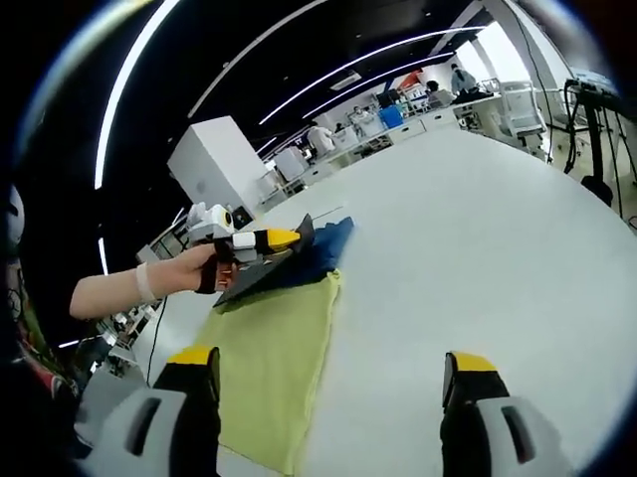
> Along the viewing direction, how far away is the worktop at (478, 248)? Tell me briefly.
Around 17.4 centimetres.
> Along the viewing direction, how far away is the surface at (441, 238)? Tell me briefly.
Around 22.0 centimetres.
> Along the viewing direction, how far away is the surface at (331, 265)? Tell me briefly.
Around 28.9 centimetres.
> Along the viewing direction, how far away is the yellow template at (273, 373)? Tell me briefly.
Around 19.3 centimetres.
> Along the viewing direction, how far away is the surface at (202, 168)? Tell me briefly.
Around 251.9 centimetres.
